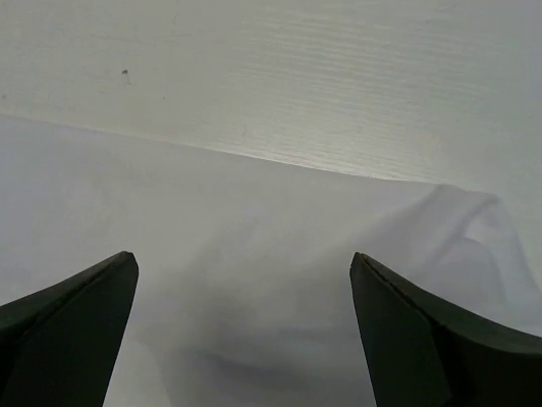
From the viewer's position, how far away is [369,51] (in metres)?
0.228

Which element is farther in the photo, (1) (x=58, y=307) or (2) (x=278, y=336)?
(2) (x=278, y=336)

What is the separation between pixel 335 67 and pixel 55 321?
0.639 feet

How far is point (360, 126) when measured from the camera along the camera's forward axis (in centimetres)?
22.3

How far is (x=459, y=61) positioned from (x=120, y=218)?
0.211 m

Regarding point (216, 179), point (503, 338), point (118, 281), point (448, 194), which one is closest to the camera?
point (503, 338)

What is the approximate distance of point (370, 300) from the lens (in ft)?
0.420

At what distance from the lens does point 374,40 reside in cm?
22.8

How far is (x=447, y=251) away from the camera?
20.7cm

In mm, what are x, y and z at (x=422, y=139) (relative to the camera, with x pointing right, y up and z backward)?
(81, 34, -217)

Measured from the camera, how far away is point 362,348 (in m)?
0.206

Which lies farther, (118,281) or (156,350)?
(156,350)

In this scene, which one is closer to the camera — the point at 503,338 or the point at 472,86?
the point at 503,338

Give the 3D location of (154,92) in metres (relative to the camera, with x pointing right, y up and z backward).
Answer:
(-0.072, 0.068, -0.245)

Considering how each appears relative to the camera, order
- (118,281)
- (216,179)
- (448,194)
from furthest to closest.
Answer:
(216,179) → (448,194) → (118,281)

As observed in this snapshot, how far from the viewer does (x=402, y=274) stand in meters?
0.208

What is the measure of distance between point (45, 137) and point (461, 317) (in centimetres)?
25.8

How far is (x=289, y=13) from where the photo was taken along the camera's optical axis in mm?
238

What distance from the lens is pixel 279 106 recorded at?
0.231 m

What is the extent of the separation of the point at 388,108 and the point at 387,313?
14.2cm

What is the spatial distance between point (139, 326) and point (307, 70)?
0.177m

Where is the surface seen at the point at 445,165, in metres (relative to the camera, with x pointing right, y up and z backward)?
(0.092, 0.020, -0.213)

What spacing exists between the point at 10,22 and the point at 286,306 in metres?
0.263
